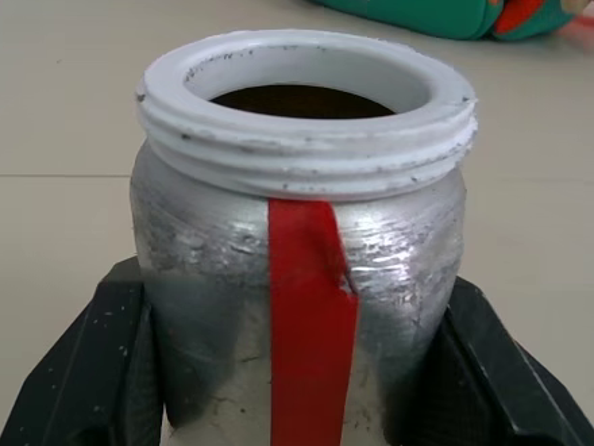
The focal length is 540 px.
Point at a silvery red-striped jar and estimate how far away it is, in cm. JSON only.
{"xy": [303, 299], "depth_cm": 5.8}
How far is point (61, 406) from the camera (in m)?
0.06
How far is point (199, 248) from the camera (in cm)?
6.0
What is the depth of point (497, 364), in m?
0.06
